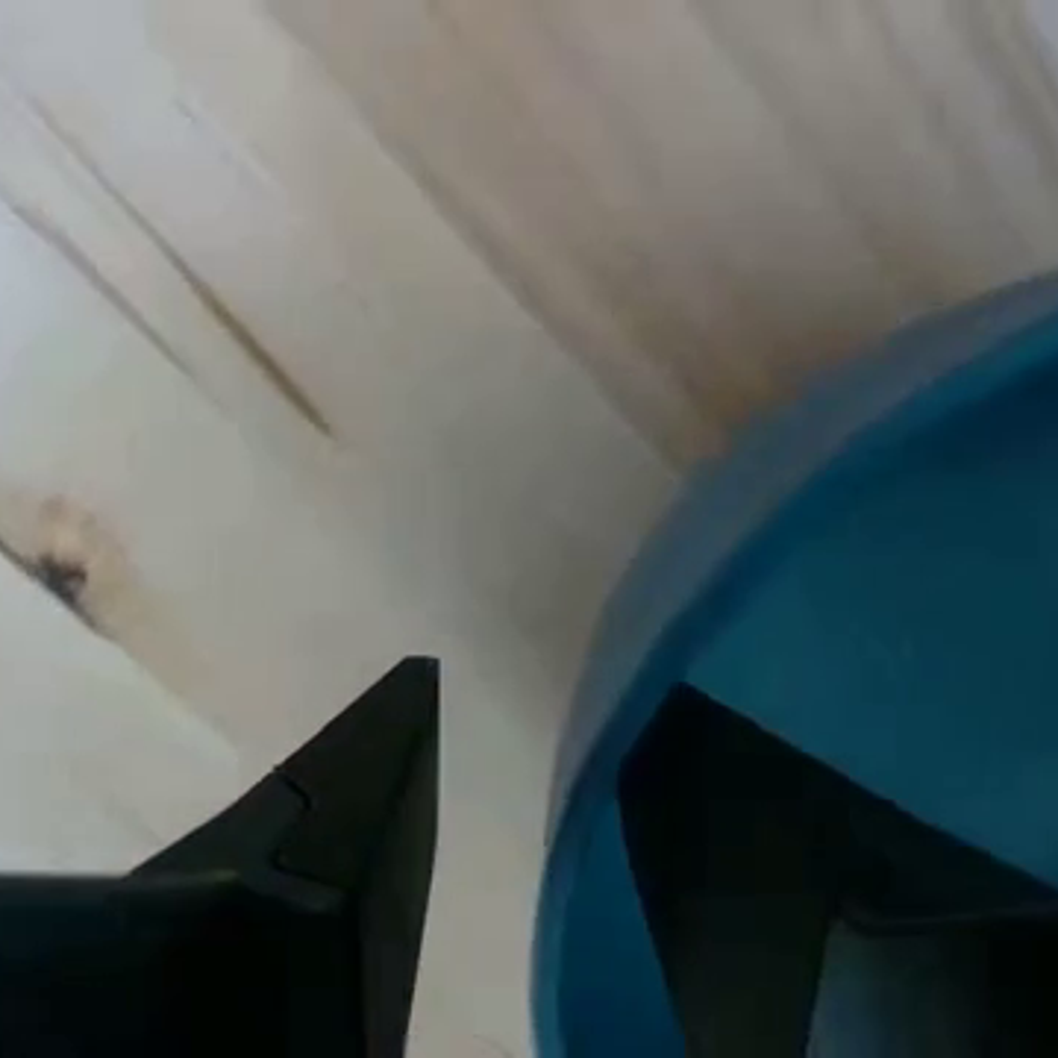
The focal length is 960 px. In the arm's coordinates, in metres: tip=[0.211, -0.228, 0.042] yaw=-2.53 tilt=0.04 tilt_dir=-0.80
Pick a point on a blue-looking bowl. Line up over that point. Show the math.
Blue-looking bowl: at (1015, 615)
Spot straight below the gripper: (497, 552)
Gap right in the image ≈ 0.085 m
Gap up in the image ≈ -0.008 m
Image right, in the arm's axes = (cos(yaw), sin(yaw)) = (cos(-2.53), sin(-2.53)) = (-0.819, -0.574)
Image up, in the arm's axes = (-sin(yaw), cos(yaw)) = (0.574, -0.819)
Move = gap right × image right + gap up × image up = 0.085 × (-0.819, -0.574) + (-0.008) × (0.574, -0.819) = (-0.074, -0.042) m
Goal = tip + move = (0.211, -0.228) + (-0.074, -0.042) = (0.137, -0.270) m
Distance to move = √((-0.074)² + (-0.042)²) = 0.085 m
Lined up before the move (within 0.02 m)? 0.085 ≥ 0.02, so no
